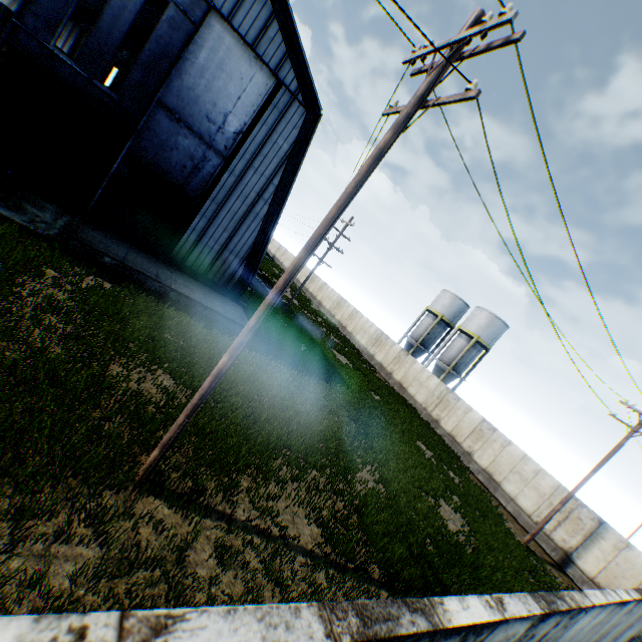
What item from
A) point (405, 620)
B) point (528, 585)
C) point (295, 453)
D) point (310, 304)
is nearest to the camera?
point (405, 620)

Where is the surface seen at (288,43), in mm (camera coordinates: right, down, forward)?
(-1516, -12893, 14922)

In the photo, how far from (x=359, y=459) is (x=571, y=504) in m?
15.5

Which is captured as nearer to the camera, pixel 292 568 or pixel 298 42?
pixel 292 568

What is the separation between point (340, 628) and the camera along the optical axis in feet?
6.35

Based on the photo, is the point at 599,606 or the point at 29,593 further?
the point at 599,606

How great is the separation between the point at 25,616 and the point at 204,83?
18158mm

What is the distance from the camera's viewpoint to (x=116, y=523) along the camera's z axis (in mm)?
5383

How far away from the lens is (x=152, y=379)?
8.95 metres

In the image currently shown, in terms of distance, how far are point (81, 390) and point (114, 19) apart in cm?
1462

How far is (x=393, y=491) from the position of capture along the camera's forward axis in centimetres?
1198

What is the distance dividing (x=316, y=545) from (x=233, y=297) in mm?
14199

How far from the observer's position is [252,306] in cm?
2259

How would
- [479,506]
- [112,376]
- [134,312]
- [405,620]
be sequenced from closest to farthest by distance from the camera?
[405,620] < [112,376] < [134,312] < [479,506]

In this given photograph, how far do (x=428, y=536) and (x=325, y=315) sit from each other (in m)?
35.7

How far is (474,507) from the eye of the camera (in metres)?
17.4

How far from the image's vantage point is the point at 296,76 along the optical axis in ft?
50.8

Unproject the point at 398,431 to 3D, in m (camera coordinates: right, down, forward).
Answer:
(4.88, 6.95, 20.14)

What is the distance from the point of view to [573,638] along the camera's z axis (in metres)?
6.25

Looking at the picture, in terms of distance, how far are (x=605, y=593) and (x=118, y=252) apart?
1802 centimetres

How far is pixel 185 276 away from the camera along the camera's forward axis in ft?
55.8

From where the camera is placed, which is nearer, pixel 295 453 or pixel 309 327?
pixel 295 453

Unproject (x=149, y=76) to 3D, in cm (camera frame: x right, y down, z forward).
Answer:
(-720, -1028, 1352)
